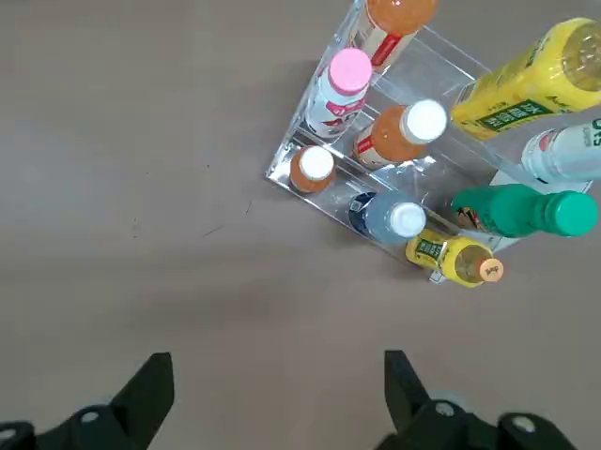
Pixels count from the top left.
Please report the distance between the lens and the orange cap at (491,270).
The depth is 426 millimeters.
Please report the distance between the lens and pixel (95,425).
The depth is 93 millimeters.
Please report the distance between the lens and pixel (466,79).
The depth is 442 millimeters.
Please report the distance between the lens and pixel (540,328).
The depth is 659 millimeters.
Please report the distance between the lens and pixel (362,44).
The depth is 364 millimeters.
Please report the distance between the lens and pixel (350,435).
The depth is 658 millimeters.
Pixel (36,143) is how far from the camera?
Estimated at 602 millimeters.
